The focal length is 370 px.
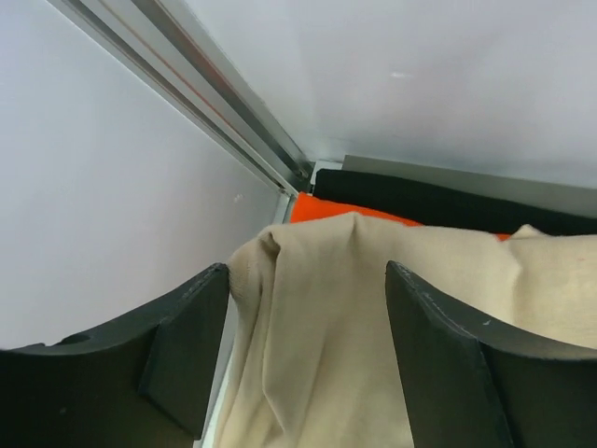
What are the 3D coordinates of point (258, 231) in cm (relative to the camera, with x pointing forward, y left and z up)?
(30.6, 3.7, -0.5)

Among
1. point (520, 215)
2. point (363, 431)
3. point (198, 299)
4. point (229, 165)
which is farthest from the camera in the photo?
point (229, 165)

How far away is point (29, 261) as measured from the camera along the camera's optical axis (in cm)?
14.8

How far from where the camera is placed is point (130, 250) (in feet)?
0.633

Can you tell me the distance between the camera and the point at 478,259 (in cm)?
16.4

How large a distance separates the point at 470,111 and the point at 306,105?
93 mm

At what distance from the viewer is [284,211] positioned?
0.313 metres

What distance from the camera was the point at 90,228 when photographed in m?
0.169

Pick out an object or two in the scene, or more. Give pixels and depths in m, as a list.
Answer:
- beige t-shirt (373, 327): 0.169 m
- metal rail (215, 103): 0.209 m

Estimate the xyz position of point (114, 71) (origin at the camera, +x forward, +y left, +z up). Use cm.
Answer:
(16.3, 8.6, 6.9)

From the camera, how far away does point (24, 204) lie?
142 millimetres

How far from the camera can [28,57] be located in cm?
13.3

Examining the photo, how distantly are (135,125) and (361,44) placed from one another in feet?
0.375

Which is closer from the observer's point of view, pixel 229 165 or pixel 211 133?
pixel 211 133

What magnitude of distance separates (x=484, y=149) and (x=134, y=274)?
0.688 feet

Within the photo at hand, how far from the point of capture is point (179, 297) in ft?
0.345

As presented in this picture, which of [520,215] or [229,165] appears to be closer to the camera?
[520,215]

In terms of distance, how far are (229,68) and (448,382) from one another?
0.185 meters
